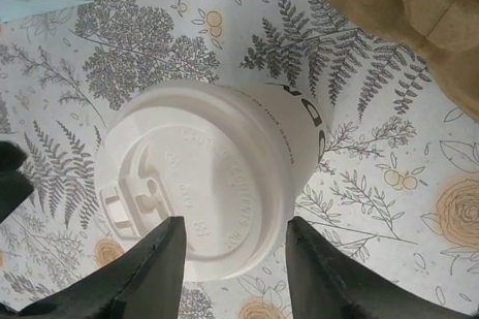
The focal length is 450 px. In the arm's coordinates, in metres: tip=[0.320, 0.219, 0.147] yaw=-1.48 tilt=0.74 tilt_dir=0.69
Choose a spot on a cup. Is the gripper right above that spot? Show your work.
Cup: at (212, 150)
Going straight down, the gripper lands at: (259, 201)
Error right in the image ≈ -0.019 m
Error up in the image ≈ 0.018 m
Image right, in the arm's axes = (cos(yaw), sin(yaw)) = (cos(-1.48), sin(-1.48)) = (0.091, -0.996)
Image up, in the arm's axes = (-sin(yaw), cos(yaw)) = (0.996, 0.091)
Move = error right * image right + error up * image up = -0.019 * (0.091, -0.996) + 0.018 * (0.996, 0.091) = (0.016, 0.021) m
Goal = tip + move = (0.320, 0.219) + (0.016, 0.021) = (0.336, 0.240) m
Length of the move = sqrt(0.016^2 + 0.021^2) = 0.026 m
Lined up (within 0.02 m)? 0.026 >= 0.02, so no
